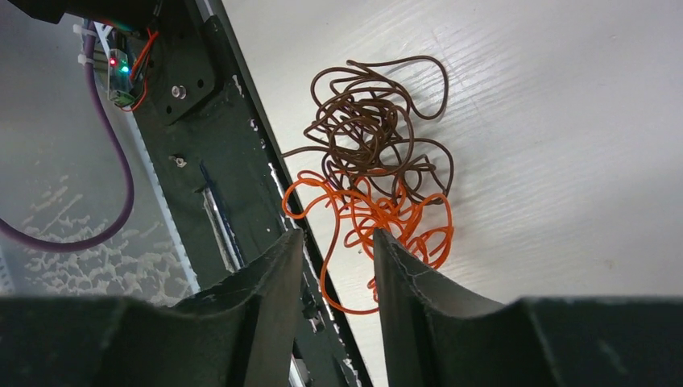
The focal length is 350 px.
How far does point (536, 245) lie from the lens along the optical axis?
17.6 centimetres

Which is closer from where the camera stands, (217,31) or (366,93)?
(366,93)

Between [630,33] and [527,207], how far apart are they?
0.09 m

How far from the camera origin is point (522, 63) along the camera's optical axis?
0.17 meters

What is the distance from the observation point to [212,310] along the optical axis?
0.206 feet

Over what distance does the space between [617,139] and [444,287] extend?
0.436 feet

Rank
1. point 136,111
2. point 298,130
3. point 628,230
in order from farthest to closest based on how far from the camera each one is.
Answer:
point 136,111 > point 298,130 > point 628,230

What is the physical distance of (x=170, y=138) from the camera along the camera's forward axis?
28.0cm

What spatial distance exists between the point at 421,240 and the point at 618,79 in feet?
0.39

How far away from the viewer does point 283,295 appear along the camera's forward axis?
9.9 centimetres

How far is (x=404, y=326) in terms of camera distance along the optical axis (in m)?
0.08

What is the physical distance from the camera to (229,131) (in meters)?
0.26

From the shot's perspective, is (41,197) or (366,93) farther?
(41,197)

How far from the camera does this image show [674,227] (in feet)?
0.50

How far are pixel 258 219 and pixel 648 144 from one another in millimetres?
225

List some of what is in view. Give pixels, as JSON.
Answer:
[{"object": "tangled cables", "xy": [374, 162]}]

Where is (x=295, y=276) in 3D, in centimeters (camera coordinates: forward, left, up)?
(12.3, 1.5, -2.9)

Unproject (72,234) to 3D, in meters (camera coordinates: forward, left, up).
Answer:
(0.374, 0.290, -0.043)
